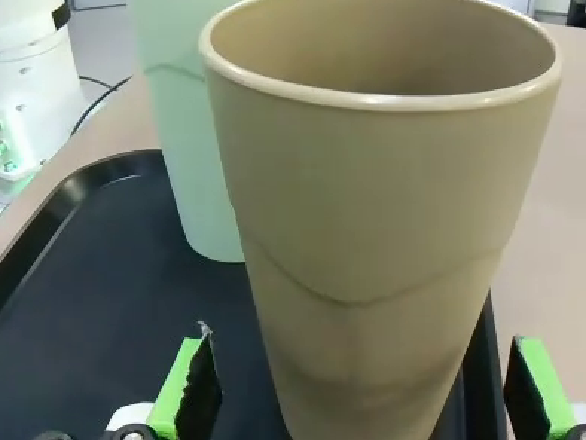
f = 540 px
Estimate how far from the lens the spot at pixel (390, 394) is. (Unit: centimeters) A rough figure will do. 15 cm.
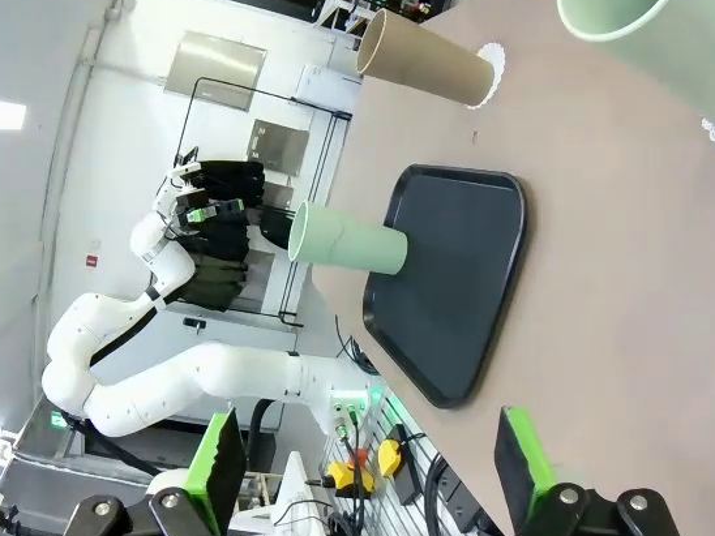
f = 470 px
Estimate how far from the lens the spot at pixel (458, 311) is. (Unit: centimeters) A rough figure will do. 53 cm.
